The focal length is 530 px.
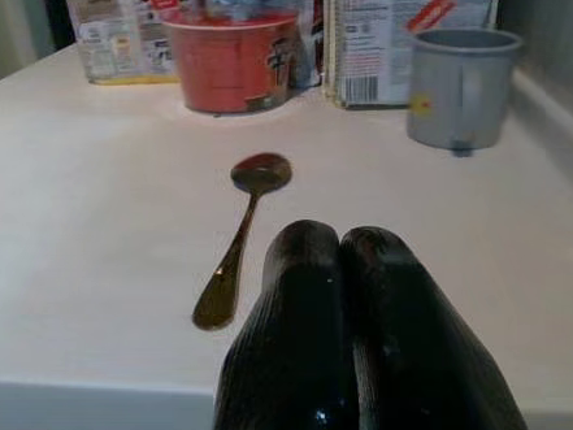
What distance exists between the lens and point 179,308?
25.3 cm

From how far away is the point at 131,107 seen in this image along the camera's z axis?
1.715ft

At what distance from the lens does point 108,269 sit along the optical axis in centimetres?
28.2

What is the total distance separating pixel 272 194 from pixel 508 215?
0.150 meters

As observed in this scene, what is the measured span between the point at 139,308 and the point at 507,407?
0.705 feet

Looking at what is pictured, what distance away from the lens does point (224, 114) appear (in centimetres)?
49.1

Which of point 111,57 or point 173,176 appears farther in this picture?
point 111,57

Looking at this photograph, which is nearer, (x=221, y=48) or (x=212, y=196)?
(x=212, y=196)

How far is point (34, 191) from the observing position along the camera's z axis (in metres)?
0.365

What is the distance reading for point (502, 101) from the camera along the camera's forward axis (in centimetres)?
38.8

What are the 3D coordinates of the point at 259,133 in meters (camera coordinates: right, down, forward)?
(-0.024, -0.071, 0.454)

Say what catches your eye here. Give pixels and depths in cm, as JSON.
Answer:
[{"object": "spoon", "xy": [242, 239], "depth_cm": 30.3}]

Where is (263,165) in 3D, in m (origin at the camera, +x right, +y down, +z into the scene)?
(-0.018, -0.036, 0.388)

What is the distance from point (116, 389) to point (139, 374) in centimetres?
1.0

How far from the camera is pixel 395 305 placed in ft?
0.234

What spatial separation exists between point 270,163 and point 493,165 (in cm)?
16.2

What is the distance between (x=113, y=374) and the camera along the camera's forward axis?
217 mm

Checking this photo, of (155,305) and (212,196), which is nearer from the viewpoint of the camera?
(155,305)
